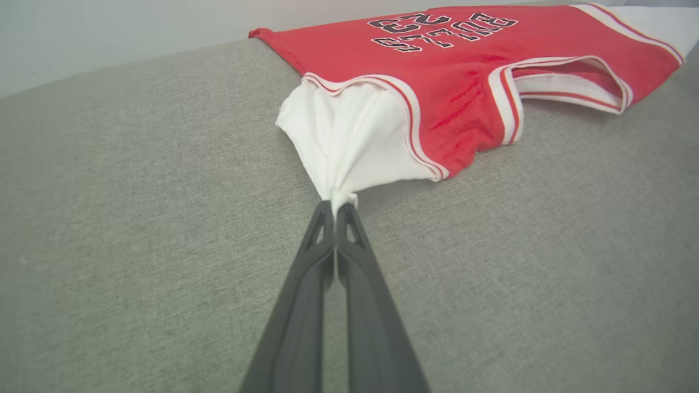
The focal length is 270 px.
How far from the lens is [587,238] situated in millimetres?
167

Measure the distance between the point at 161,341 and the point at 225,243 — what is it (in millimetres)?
55

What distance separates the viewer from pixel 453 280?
0.486 ft

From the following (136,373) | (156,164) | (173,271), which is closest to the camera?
(136,373)

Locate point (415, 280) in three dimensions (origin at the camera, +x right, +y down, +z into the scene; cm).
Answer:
(3.7, 5.2, 14.6)

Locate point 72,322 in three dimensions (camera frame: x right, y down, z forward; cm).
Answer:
(-14.0, 6.9, 12.7)

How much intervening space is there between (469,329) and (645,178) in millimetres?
200

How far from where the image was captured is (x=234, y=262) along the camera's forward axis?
14.7 cm

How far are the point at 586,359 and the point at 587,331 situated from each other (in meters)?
0.015

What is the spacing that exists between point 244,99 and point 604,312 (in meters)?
0.296

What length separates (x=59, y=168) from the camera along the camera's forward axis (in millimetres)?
187

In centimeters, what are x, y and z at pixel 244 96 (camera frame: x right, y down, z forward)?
(-9.3, -8.2, 23.9)

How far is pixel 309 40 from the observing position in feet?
0.967

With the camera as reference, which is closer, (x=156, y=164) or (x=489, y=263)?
(x=489, y=263)

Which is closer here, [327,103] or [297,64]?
[327,103]

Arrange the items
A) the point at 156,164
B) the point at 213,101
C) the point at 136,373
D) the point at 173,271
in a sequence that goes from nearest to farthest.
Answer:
the point at 136,373, the point at 173,271, the point at 156,164, the point at 213,101

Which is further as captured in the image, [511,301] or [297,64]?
[297,64]

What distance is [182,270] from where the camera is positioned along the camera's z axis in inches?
5.66

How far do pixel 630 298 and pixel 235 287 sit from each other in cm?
22.9

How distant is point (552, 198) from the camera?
0.181 metres

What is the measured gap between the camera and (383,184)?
0.600ft

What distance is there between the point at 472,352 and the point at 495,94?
0.177 meters

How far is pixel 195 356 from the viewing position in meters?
0.122
